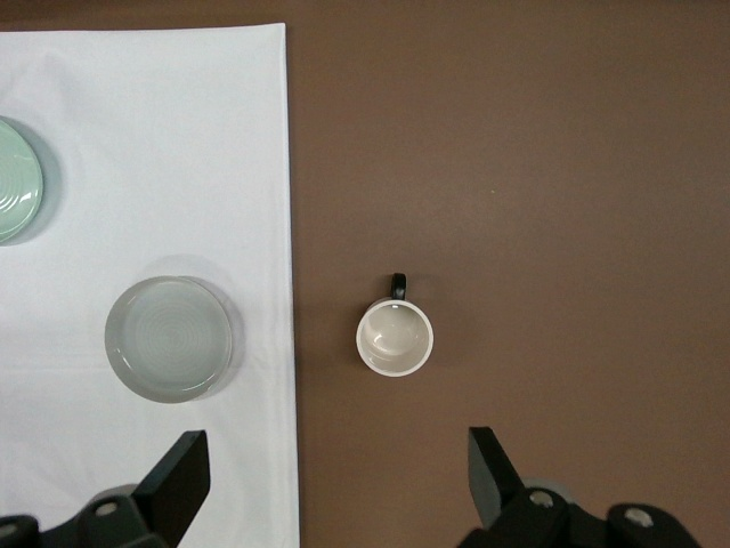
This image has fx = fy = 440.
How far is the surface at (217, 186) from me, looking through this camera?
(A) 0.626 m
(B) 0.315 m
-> A
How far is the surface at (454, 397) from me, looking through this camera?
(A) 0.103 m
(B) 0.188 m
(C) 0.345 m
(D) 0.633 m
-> D
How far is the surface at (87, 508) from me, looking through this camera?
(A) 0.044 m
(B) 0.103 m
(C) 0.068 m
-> B
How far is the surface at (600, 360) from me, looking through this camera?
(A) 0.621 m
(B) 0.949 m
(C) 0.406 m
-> A
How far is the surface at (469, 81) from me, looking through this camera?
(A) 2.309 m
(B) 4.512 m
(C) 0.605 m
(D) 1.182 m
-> C
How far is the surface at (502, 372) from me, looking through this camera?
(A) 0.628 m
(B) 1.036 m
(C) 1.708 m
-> A
